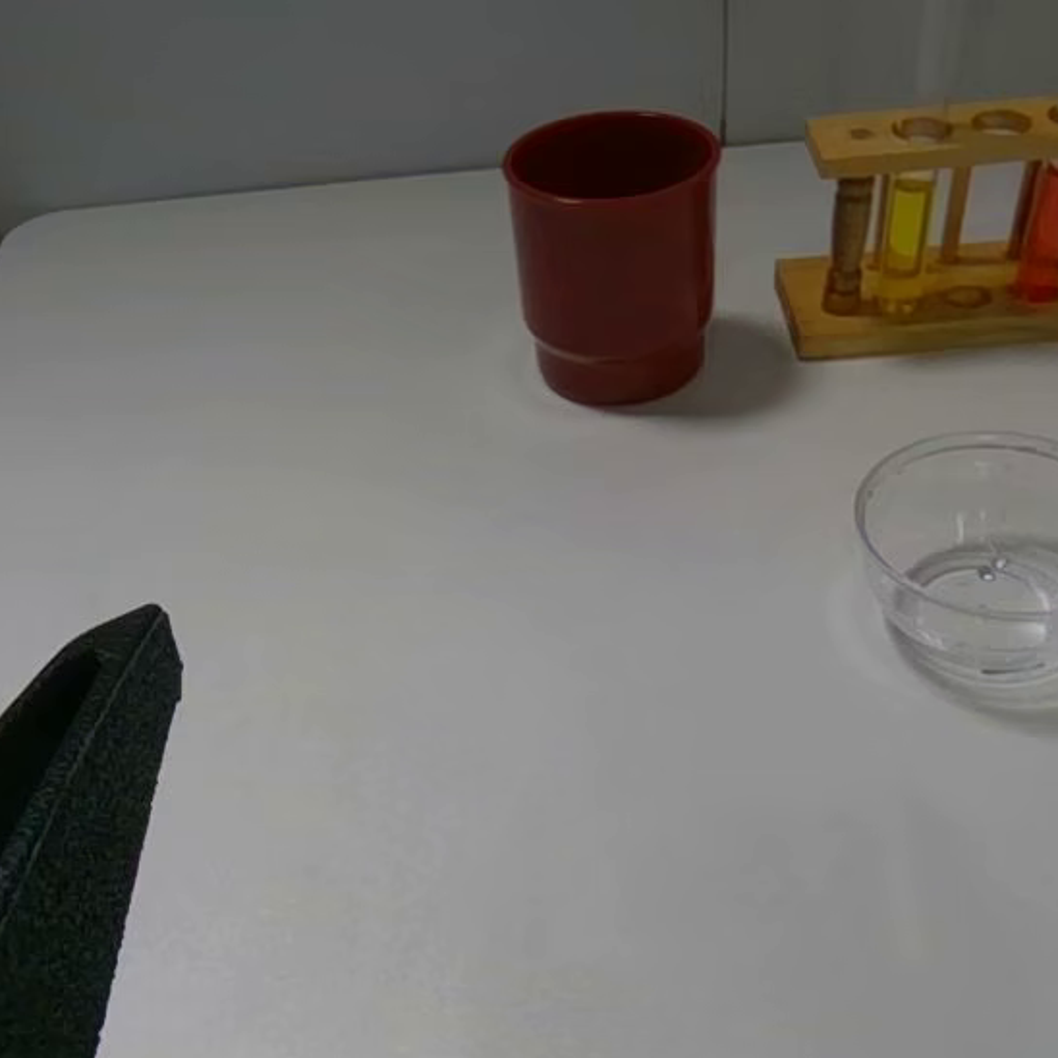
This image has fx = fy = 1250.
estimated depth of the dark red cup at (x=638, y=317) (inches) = 18.6
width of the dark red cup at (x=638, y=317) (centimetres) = 7.3
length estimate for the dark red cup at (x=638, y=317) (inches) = 4.5
